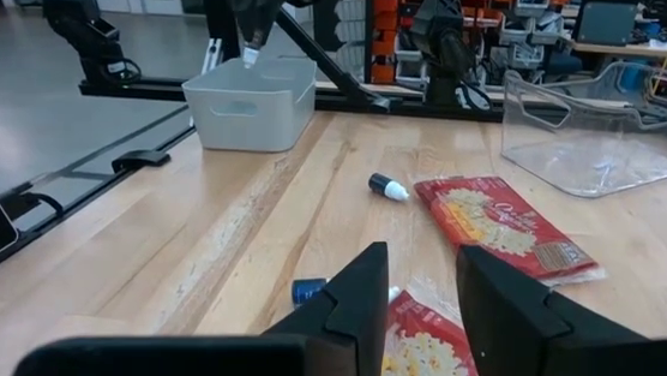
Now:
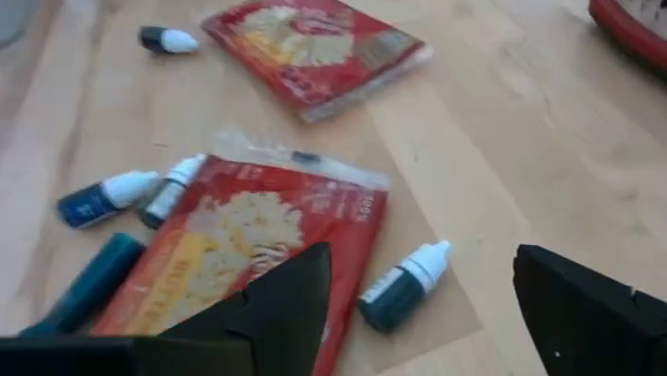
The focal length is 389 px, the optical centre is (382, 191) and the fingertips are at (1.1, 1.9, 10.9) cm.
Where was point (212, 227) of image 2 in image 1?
[396, 352]
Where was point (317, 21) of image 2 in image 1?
[506, 213]
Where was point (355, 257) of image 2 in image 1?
out of view
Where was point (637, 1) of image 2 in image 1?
out of view
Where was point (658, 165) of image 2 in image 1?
out of view
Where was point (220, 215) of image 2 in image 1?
[404, 344]
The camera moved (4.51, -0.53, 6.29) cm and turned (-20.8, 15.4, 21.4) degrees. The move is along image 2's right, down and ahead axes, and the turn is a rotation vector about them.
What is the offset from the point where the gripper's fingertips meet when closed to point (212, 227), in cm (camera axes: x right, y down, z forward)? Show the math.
Match in image 1: (396, 352)
Lens distortion: small
Without the rotation = (396, 352) rotated by (20.8, -15.4, -21.4) degrees = (323, 210)
Parallax in x = 323 - 212 = 111 px
Pixels from centre = 323 - 382 = -59 px
Depth = (focal length * move right - pixels from centre * move ahead) / parallax = (389 * 4.51 - (-59) * 6.29) / 111 = (1754.39 - (-371.11)) / 111 = 2125.5 / 111 = 19.1 cm
Right of the camera = (x - centre x) * depth / focal length = (212 - 382) * 19.1 / 389 = -8.3 cm
Down from the camera = (y - centre y) * depth / focal length = (227 - 191) * 19.1 / 389 = 1.8 cm
From the fingertips = (right, down, depth) - fingertips = (-8.3, 1.8, 19.1) - (1.1, 1.9, 10.9) = (-9.4, -0.1, 8.2) cm
Would the fingertips close on that exact spot? no
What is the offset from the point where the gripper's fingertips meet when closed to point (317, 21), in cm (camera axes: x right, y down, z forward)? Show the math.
Match in image 1: (506, 213)
Lens distortion: small
Without the rotation = (506, 213) rotated by (20.8, -15.4, -21.4) degrees = (376, 44)
Parallax in x = 376 - 317 = 59 px
Pixels from centre = 376 - 382 = -6 px
Depth = (focal length * move right - pixels from centre * move ahead) / parallax = (389 * 4.51 - (-6) * 6.29) / 59 = (1754.39 - (-37.74)) / 59 = 1792.13 / 59 = 30.4 cm
Right of the camera = (x - centre x) * depth / focal length = (317 - 382) * 30.4 / 389 = -5.1 cm
Down from the camera = (y - centre y) * depth / focal length = (21 - 191) * 30.4 / 389 = -13.3 cm
From the fingertips = (right, down, depth) - fingertips = (-5.1, -13.3, 30.4) - (1.1, 1.9, 10.9) = (-6.2, -15.2, 19.5) cm
Would the fingertips close on that exact spot? no
